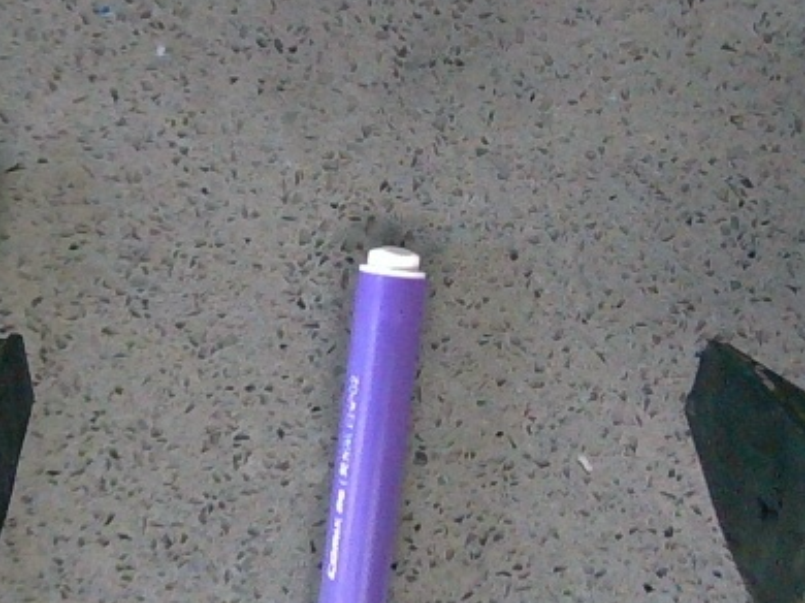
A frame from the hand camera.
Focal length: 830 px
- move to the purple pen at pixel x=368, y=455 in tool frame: 11 mm to the right, 70 mm down, 52 mm forward
